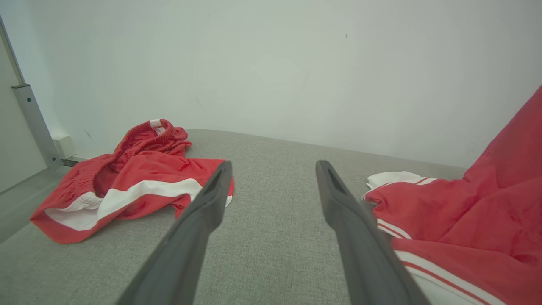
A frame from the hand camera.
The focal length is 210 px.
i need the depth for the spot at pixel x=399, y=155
Approx. 623 millimeters
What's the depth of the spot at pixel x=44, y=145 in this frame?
Approx. 685 millimeters
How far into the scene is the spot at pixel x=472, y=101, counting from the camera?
Approx. 538 millimeters
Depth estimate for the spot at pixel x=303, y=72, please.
Approx. 570 millimeters
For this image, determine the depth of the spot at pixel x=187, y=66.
Approx. 606 millimeters
